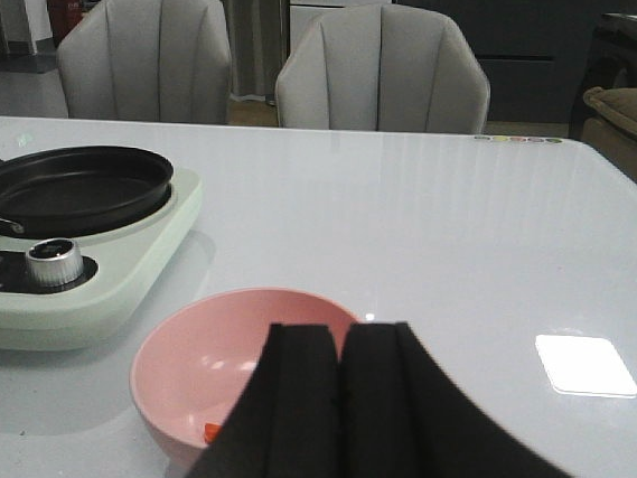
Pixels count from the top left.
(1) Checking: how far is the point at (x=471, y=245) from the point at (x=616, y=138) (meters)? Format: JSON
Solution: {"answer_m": 1.15}
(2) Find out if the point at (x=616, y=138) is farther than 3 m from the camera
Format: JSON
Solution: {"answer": false}
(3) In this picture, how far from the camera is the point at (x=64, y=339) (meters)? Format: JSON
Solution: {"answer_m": 0.36}
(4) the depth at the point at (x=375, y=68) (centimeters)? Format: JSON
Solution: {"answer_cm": 131}
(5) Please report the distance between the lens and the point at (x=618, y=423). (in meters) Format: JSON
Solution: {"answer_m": 0.35}
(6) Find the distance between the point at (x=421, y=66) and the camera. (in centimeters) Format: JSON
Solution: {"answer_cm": 127}
